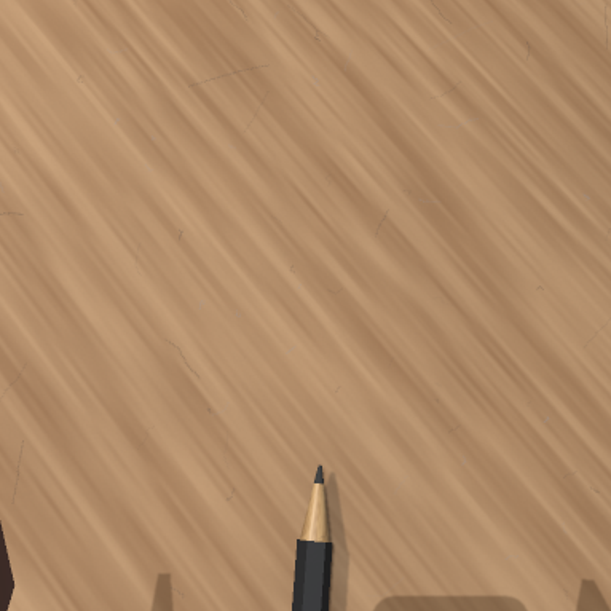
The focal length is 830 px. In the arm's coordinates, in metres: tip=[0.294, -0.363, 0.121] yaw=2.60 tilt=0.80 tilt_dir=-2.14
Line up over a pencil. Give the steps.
Pencil: at (311, 591)
Going straight down, the gripper lands at: (287, 538)
Error right in the picture ≈ 0.006 m
Error up in the picture ≈ -0.013 m
Picture right, in the arm's axes = (cos(yaw), sin(yaw)) = (cos(2.60), sin(2.60)) = (-0.857, 0.516)
Picture up, in the arm's axes = (-sin(yaw), cos(yaw)) = (-0.516, -0.857)
Move = error right · picture right + error up · picture up = 0.006 · (-0.857, 0.516) + (-0.013) · (-0.516, -0.857) = (0.002, 0.014) m
Target = tip + move = (0.294, -0.363) + (0.002, 0.014) = (0.296, -0.349) m
Distance to move = √(0.002² + 0.014²) = 0.014 m
Lined up already (within 0.02 m)? 0.014 < 0.02, so yes
